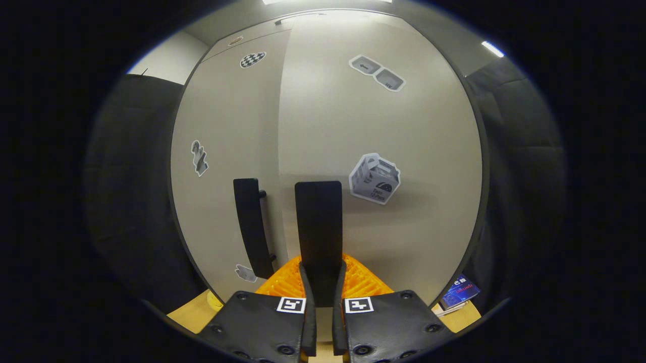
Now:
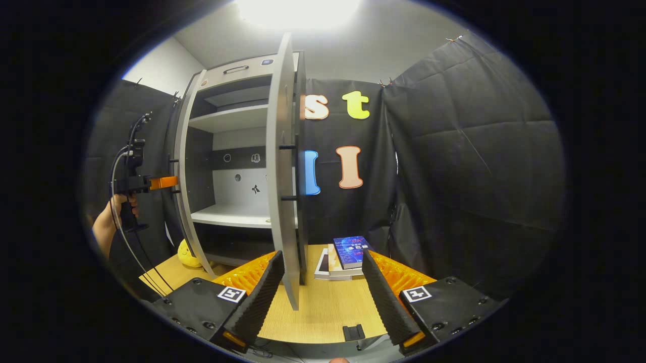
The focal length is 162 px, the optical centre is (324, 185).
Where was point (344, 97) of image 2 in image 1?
hidden
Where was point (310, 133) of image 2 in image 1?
hidden
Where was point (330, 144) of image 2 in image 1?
hidden
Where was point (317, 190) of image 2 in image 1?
hidden
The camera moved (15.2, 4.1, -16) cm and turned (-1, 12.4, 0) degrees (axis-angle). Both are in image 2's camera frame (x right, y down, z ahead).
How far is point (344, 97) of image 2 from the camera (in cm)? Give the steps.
In image 1: hidden, so can't triangulate
Depth by eye: about 44.4 cm
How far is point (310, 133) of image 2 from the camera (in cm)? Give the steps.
In image 1: hidden, so can't triangulate
Depth by eye: about 44.6 cm
